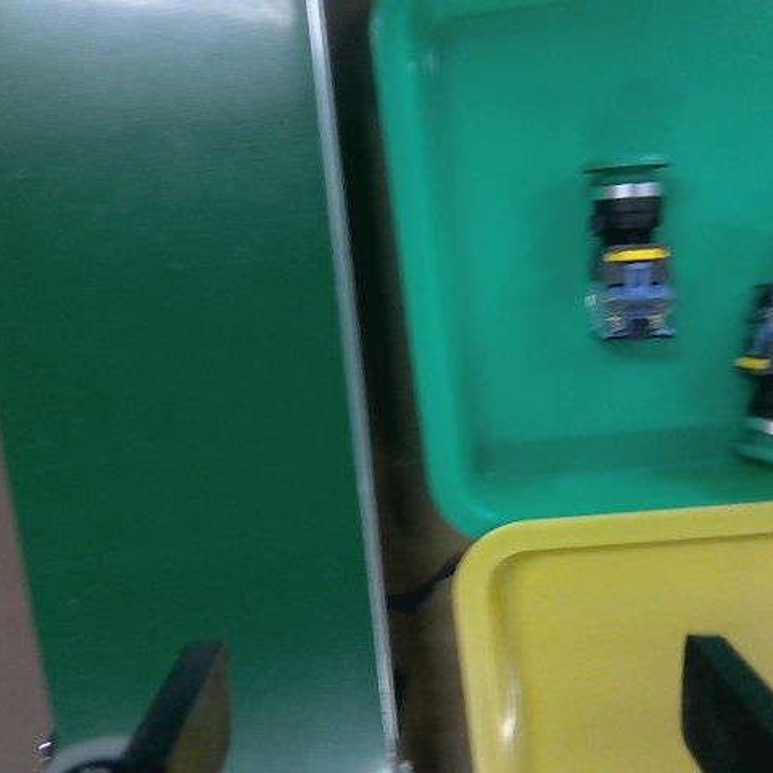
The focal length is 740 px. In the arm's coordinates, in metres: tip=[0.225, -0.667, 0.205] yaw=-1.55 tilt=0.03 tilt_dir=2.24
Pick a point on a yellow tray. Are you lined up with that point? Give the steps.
Yellow tray: at (577, 611)
Going straight down, the gripper lands at: (434, 472)
Error right in the image ~ 0.070 m
Error up in the image ~ -0.077 m
Image right, in the arm's axes = (cos(yaw), sin(yaw)) = (cos(-1.55), sin(-1.55)) = (0.021, -1.000)
Image up, in the arm's axes = (-sin(yaw), cos(yaw)) = (1.000, 0.021)
Move = error right * image right + error up * image up = 0.070 * (0.021, -1.000) + (-0.077) * (1.000, 0.021) = (-0.076, -0.072) m
Goal = tip + move = (0.225, -0.667) + (-0.076, -0.072) = (0.149, -0.739) m
Length of the move = sqrt((-0.076)**2 + (-0.072)**2) = 0.105 m
Lined up (within 0.02 m)? 0.105 >= 0.02, so no
